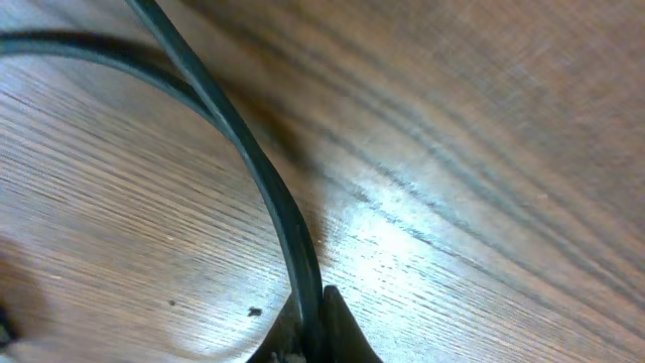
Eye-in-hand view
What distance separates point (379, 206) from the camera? around 94 millimetres
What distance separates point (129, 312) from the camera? around 112 millimetres
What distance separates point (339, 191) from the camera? around 90 millimetres
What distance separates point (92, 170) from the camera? around 83 millimetres
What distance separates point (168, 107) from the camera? around 75 millimetres
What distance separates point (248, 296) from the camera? around 111 millimetres
